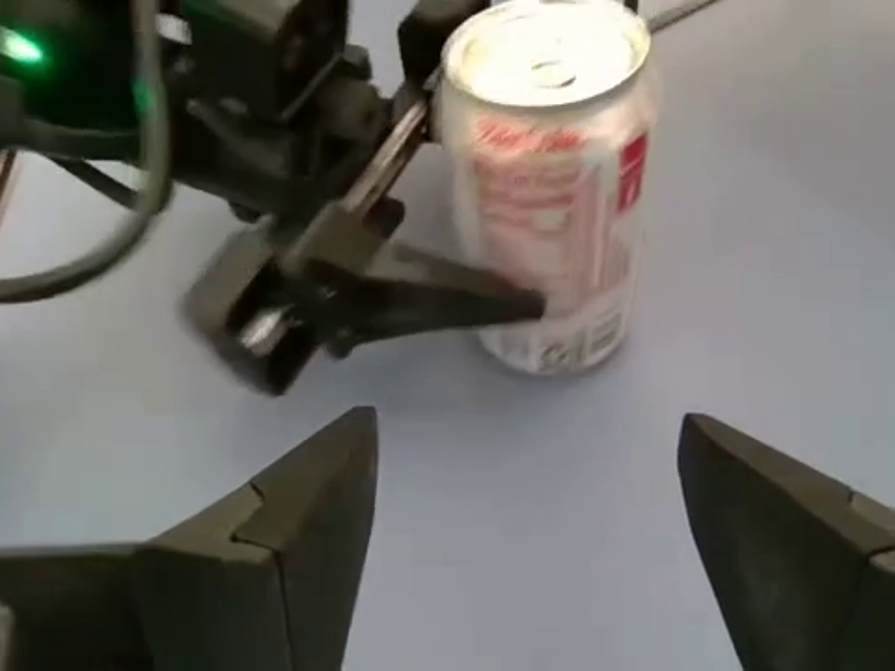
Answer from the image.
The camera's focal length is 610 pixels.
Tell me the horizontal and vertical moves to align the end effector with the can near (550, 187). Tell me briefly. Answer: 0.9 centimetres to the right and 3.7 centimetres up, roughly.
what's the forward distance to the can near (550, 187) from the fingertips along the gripper's axis
Answer in a sentence. Answer: I'd say 7.4 centimetres.
